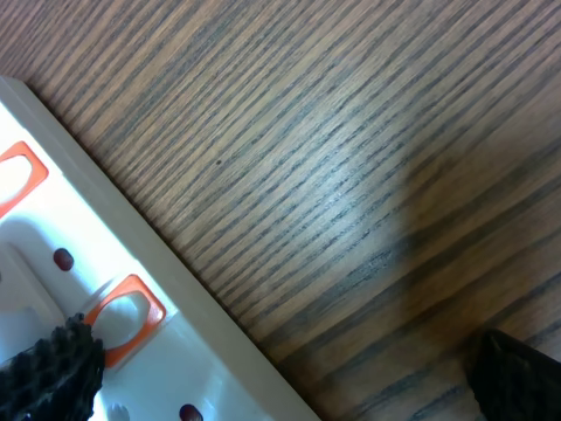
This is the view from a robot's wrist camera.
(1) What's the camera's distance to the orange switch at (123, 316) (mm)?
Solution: It's 104 millimeters away.
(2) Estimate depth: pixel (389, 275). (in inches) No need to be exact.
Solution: Depth: 4 inches.
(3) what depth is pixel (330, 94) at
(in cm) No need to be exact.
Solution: 11 centimeters or so.
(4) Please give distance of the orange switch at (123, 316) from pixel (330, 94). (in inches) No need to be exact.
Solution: It's about 3 inches.
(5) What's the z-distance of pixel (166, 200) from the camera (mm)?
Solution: I'd estimate 125 millimeters.
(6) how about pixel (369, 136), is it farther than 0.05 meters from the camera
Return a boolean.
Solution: true
